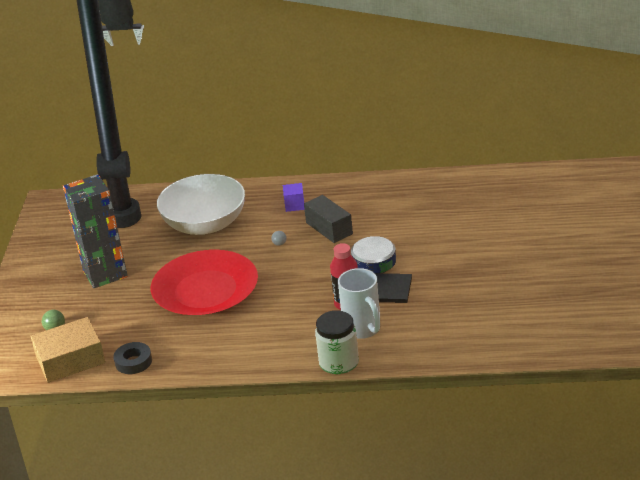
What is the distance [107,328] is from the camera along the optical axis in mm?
2584

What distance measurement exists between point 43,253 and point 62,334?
349 millimetres

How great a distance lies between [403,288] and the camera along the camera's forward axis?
2586 millimetres

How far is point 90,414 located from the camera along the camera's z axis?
3744 mm

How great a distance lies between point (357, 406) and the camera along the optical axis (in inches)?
144.58

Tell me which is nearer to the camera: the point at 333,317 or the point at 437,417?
the point at 333,317

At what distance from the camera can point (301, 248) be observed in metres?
2.736

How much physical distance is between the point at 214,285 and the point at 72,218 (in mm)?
298

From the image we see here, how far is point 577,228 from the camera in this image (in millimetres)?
2705

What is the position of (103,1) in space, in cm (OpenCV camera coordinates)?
(-45.9, -50.6, 295.0)

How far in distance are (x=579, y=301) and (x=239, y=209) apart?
2.307 ft

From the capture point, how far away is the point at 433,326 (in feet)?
8.206

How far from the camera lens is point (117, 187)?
9.217 ft

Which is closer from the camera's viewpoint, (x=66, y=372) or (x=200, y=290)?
(x=66, y=372)

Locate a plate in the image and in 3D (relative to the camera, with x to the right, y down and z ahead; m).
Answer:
[204,282], at (-0.221, 0.081, 2.667)

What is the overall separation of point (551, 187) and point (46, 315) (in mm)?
1039

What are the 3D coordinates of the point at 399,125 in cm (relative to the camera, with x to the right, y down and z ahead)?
(27.6, -39.7, 482.8)

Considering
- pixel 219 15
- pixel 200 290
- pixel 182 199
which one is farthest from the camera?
pixel 219 15

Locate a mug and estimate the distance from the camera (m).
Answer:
[360,300], 2.442 m
